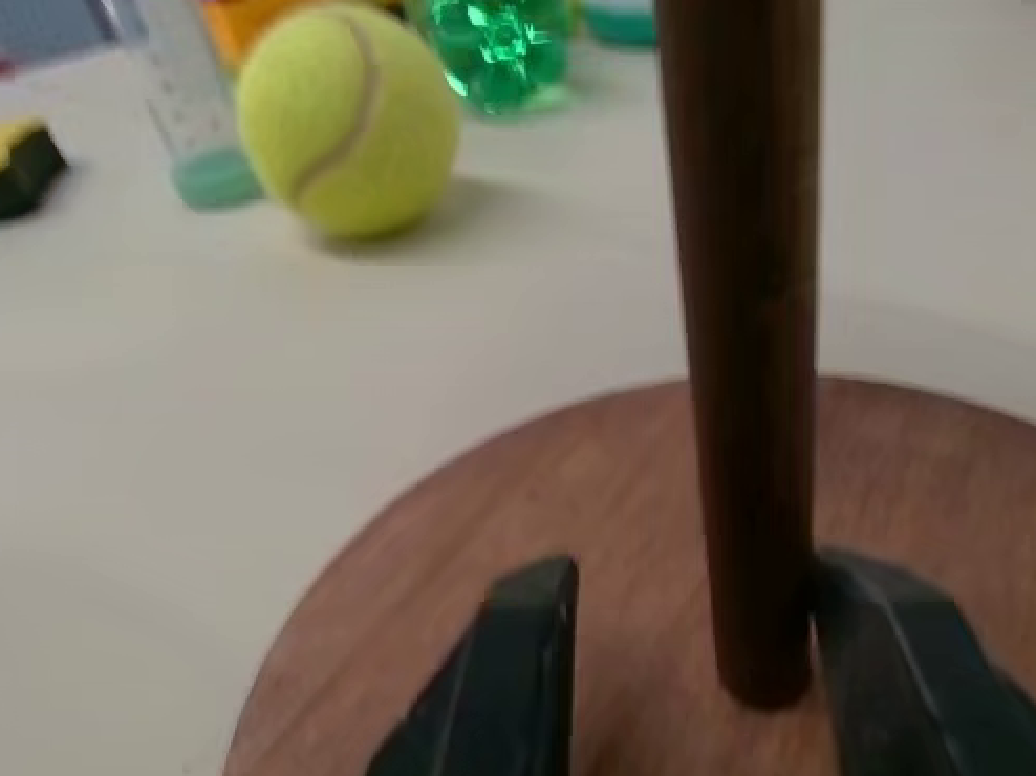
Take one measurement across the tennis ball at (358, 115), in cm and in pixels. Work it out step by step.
Physical size ≈ 6.0 cm
Edges: (255, 167), (440, 74)
Size in pixels = sqrt((440 - 255)^2 + (167 - 74)^2) = 207 px
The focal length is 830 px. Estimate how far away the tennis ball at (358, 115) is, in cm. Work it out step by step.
Distance from the camera = focal length * physical size / size in pixels = 830 * 6.0 / 207 = 24.1 cm
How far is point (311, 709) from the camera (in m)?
0.115
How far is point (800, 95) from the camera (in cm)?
6.2
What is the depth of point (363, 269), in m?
0.252
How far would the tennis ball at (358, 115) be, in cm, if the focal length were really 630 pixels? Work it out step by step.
Distance from the camera = focal length * physical size / size in pixels = 630 * 6.0 / 207 = 18.3 cm
